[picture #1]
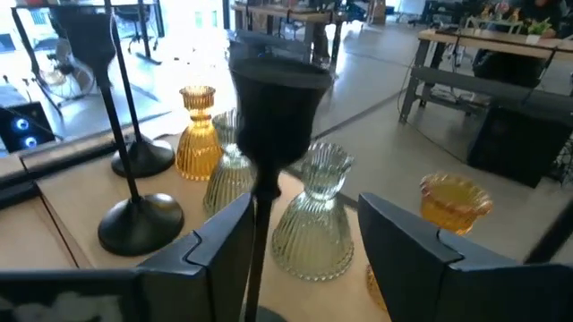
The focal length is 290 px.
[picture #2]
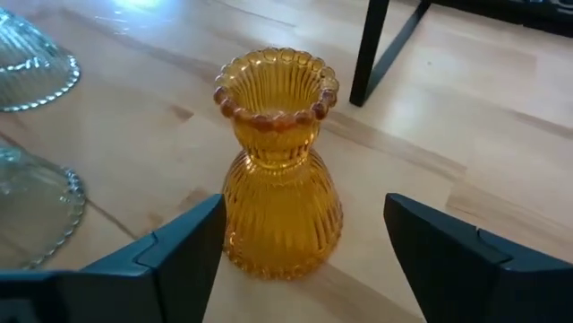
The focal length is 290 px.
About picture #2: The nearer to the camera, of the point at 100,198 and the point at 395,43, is the point at 100,198.
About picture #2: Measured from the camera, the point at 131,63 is twenty-five centimetres away.
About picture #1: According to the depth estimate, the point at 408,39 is four hundred seventy-two centimetres from the camera.
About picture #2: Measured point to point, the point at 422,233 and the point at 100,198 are seventeen centimetres apart.
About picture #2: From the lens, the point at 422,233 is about eight centimetres away.
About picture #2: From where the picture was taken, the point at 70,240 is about fifteen centimetres away.
